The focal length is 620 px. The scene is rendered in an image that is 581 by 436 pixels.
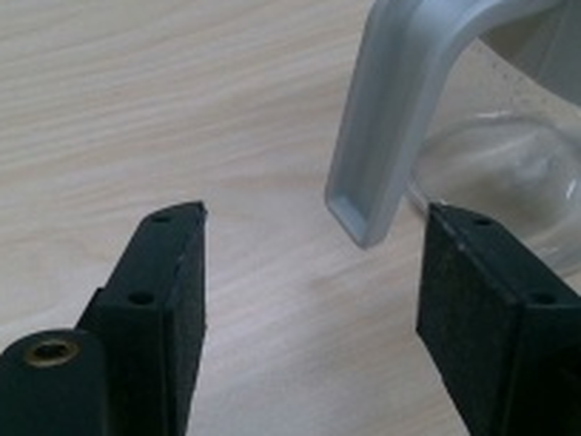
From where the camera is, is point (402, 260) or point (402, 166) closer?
point (402, 166)

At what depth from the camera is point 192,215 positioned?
0.353ft

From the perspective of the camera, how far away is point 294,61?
256 millimetres

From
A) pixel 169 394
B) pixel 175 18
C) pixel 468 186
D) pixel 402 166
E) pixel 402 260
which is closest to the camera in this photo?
pixel 169 394

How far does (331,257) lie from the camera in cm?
19.2

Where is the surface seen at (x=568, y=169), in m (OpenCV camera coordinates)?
(0.099, -0.017, 0.224)

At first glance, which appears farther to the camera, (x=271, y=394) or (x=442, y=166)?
(x=442, y=166)

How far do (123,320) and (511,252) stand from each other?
0.057 metres

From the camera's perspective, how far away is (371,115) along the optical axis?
0.150 m

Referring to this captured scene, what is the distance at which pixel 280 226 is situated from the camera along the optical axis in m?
0.200

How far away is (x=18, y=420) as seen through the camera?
2.40 inches

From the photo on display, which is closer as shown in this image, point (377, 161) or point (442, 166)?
point (377, 161)

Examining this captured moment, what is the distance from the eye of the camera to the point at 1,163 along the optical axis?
0.688 feet

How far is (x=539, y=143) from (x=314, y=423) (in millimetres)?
139

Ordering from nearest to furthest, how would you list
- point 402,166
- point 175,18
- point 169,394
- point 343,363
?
point 169,394
point 402,166
point 343,363
point 175,18

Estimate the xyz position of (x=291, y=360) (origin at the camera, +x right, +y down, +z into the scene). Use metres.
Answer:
(0.000, 0.039, 0.169)

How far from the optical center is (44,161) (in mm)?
212

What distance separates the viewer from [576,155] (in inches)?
9.00

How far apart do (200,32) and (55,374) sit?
219mm

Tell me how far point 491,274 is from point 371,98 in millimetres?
70

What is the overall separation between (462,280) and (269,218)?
0.112 m

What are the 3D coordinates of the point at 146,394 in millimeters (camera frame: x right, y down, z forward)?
(-19, 23, 79)

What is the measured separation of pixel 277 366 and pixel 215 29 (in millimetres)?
158
